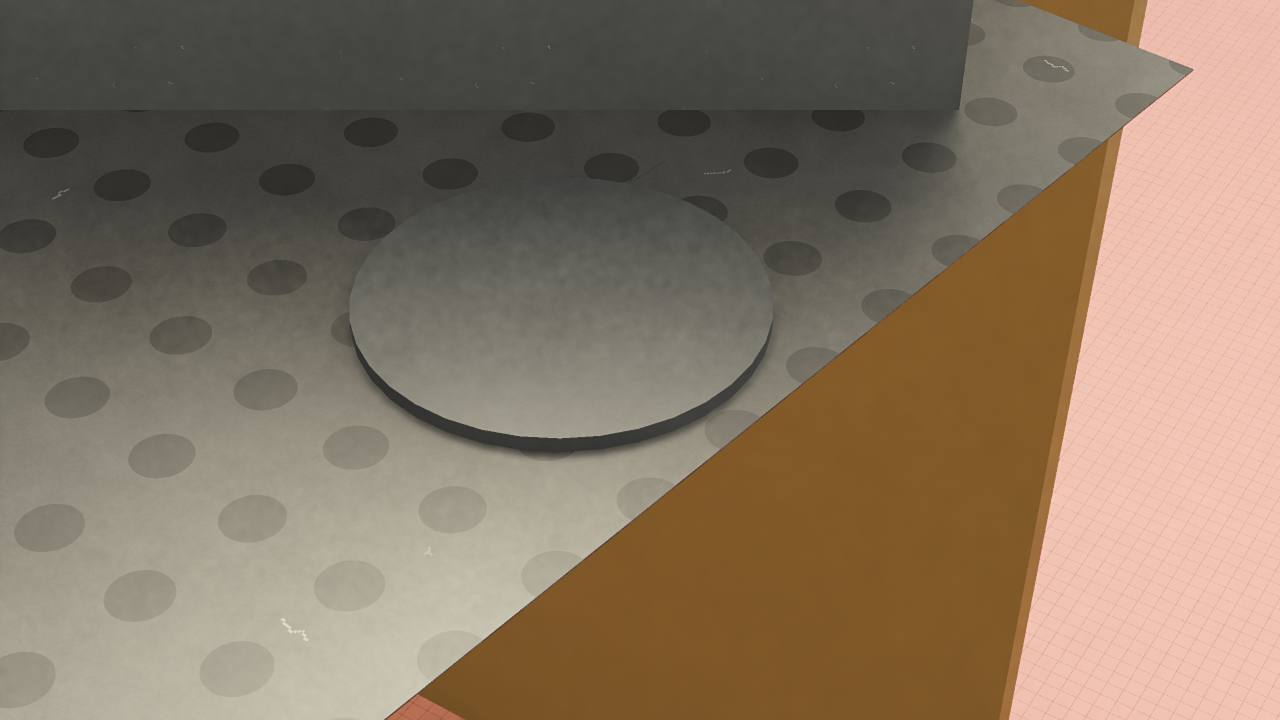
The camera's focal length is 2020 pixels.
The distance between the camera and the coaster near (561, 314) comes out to 18.7 inches.
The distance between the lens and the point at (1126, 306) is 79.3 inches.
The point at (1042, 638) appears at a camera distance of 65.7 inches.
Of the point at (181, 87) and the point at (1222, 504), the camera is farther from the point at (1222, 504).
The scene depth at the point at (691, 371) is 18.1 inches.
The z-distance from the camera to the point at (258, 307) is 19.0 inches.
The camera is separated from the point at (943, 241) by 19.9 inches.
